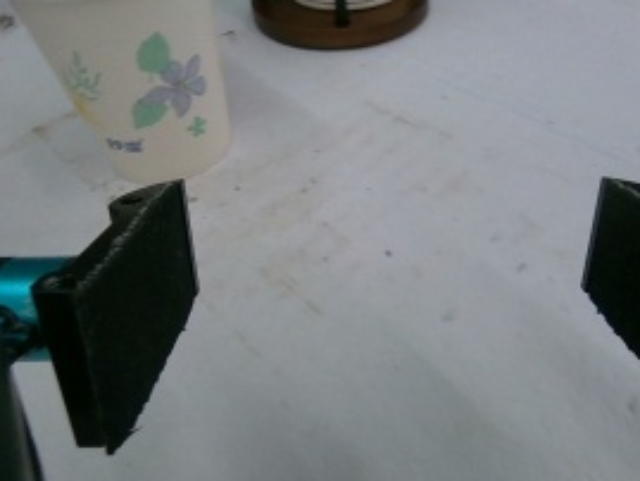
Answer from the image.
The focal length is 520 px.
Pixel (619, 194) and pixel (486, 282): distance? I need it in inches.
3.0 in or so.
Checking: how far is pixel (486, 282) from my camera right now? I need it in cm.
Depth: 16.7 cm.
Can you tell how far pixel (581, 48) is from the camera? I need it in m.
Around 0.264 m.
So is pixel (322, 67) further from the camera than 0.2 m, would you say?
Yes
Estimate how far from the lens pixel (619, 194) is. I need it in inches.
Roughly 3.8 in from the viewpoint.
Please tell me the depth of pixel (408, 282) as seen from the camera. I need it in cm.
Approximately 17.0 cm.
